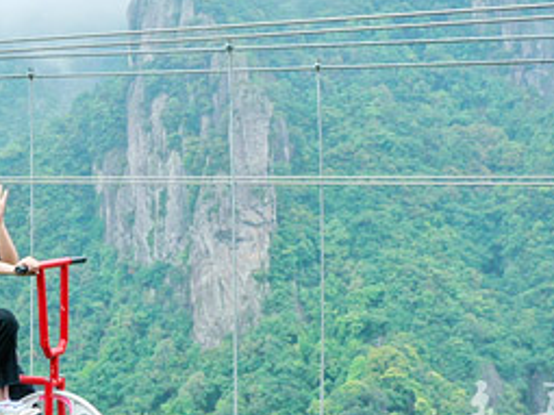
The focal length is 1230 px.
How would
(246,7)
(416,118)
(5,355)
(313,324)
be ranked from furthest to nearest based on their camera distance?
(246,7)
(416,118)
(313,324)
(5,355)

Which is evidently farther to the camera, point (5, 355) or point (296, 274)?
point (296, 274)

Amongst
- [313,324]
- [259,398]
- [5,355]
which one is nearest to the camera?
[5,355]

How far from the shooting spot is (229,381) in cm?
2735

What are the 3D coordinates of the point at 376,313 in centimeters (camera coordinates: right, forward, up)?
(219, 2799, -237)

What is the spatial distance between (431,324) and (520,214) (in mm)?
4010

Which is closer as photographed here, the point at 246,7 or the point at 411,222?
the point at 411,222

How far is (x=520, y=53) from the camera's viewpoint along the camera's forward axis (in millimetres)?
41187

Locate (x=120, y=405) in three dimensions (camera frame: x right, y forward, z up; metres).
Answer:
(-3.37, 26.55, -4.29)

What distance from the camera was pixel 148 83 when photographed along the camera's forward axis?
140 ft

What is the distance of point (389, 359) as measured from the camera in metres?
25.3

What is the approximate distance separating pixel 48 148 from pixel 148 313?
34.4ft

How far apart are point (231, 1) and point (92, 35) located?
136 feet

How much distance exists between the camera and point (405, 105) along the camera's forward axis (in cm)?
3695

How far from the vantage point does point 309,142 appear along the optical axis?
39502mm

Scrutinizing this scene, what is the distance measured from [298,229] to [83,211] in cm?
935

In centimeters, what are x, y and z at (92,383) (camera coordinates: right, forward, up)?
(-413, 2749, -397)

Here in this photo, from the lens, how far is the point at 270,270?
112 feet

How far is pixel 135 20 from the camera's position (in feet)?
158

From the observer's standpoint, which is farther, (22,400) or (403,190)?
(403,190)

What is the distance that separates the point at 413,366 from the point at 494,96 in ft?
50.8

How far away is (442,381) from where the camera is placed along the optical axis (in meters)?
25.4

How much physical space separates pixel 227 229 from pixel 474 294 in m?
11.1
